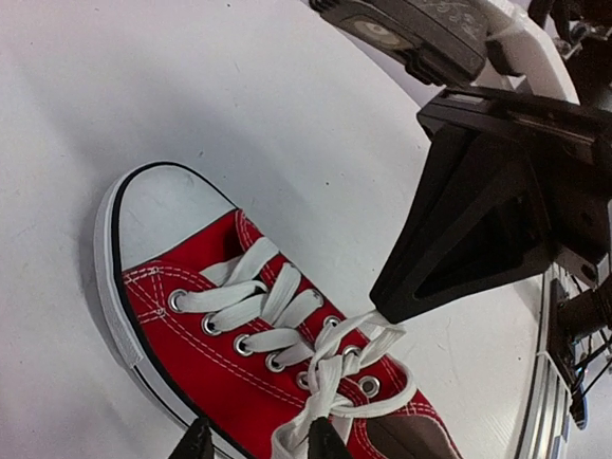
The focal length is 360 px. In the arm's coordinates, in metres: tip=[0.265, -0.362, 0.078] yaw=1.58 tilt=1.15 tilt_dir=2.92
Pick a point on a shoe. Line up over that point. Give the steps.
Shoe: pixel (221, 327)
Where the gripper would land: (209, 443)
Gap right in the picture ≈ -0.004 m
Gap up in the picture ≈ 0.045 m
Picture right, in the arm's axes = (cos(yaw), sin(yaw)) = (cos(1.58), sin(1.58)) = (-0.009, 1.000)
Picture up, in the arm's axes = (-sin(yaw), cos(yaw)) = (-1.000, -0.009)
Move = gap right × picture right + gap up × picture up = -0.004 × (-0.009, 1.000) + 0.045 × (-1.000, -0.009) = (-0.045, -0.004) m
New position = tip + move = (0.265, -0.362) + (-0.045, -0.004) = (0.220, -0.366) m
Length of the move = √((-0.045)² + (-0.004)²) = 0.045 m
Lined up before moving (within 0.02 m)? 0.045 ≥ 0.02, so no
